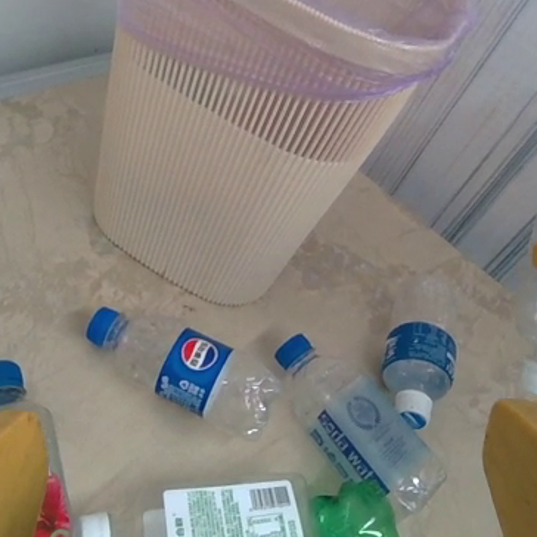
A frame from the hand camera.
fingertip distance (the emblem bottle at <191, 369>) (mm) ... 344
the barcode bottle at <232, 522> offset left or right of the jaws (mm; positive means right) ... -17
wrist-cam vertical offset from the gripper axis to the barcode bottle at <232, 522> (mm; positive means down) ... +270
